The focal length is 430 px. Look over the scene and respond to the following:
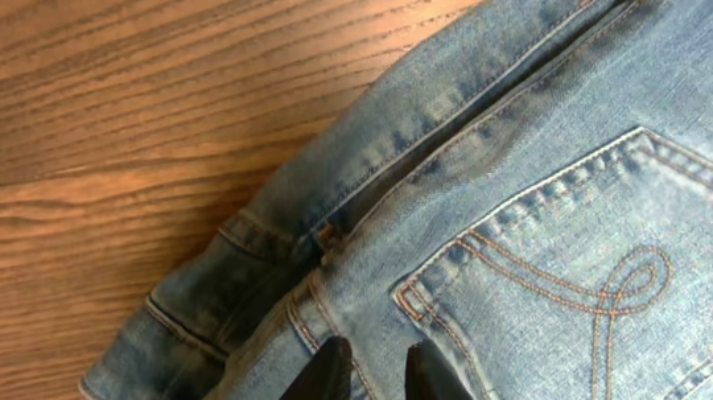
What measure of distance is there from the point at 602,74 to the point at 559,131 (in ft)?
0.093

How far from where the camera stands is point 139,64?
17.9 centimetres

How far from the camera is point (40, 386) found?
206mm

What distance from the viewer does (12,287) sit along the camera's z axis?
0.644 ft

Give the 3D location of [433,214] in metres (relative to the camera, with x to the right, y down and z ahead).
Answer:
(0.032, 0.006, 0.176)

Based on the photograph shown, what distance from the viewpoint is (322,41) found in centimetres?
17.7

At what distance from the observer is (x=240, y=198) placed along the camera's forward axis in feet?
0.621

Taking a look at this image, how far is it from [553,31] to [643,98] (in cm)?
4.7

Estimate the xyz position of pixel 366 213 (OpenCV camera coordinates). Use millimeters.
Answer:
(4, 6, 180)

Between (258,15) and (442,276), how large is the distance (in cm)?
13.2

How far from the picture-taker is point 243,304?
0.619ft

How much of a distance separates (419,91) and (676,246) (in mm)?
136

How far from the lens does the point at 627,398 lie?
0.197m

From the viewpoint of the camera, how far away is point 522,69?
174mm

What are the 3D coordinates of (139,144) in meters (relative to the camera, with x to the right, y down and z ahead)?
(-0.091, -0.023, 0.185)

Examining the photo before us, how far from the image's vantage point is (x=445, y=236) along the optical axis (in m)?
0.180

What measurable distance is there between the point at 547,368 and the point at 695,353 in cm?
7.4

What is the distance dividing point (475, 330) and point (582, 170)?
0.083m
